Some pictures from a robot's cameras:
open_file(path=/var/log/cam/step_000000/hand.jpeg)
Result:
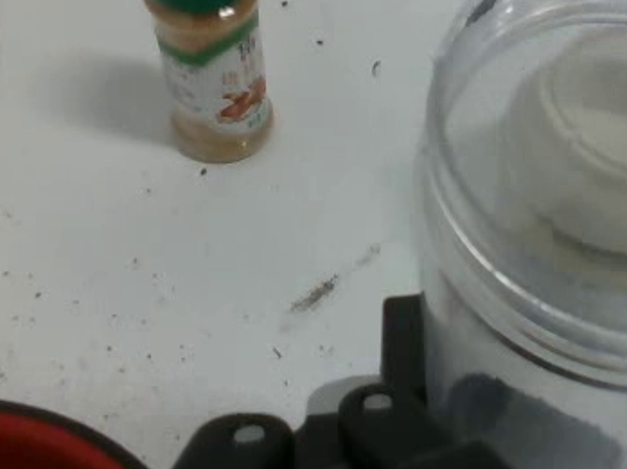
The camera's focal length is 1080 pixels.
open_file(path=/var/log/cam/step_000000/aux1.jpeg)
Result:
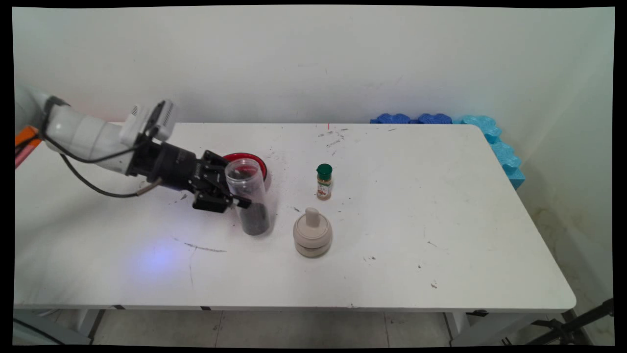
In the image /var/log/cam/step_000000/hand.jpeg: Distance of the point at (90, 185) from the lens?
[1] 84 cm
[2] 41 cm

2

